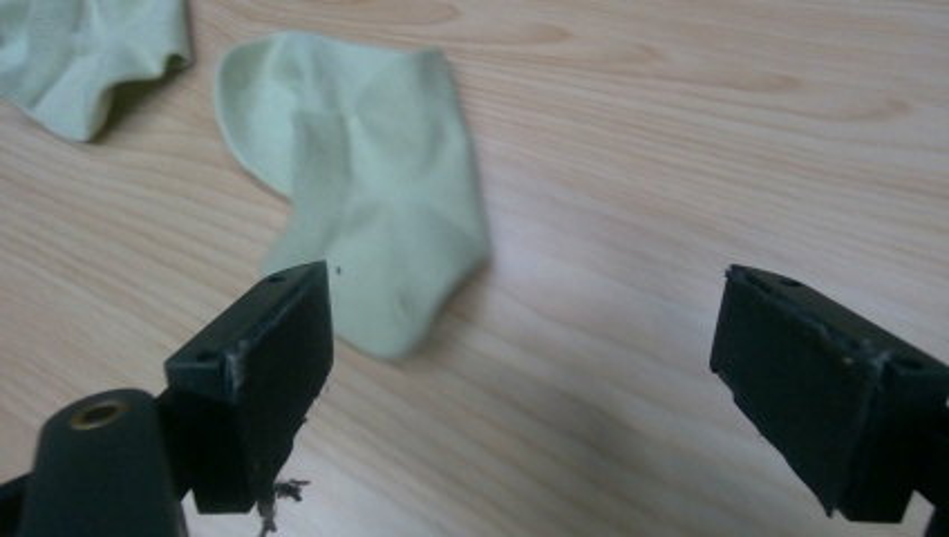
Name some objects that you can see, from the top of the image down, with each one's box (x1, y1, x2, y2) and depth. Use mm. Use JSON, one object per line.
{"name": "light green cloth", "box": [0, 0, 190, 141], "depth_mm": 228}
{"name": "light green cloth", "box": [215, 34, 490, 358], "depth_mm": 185}

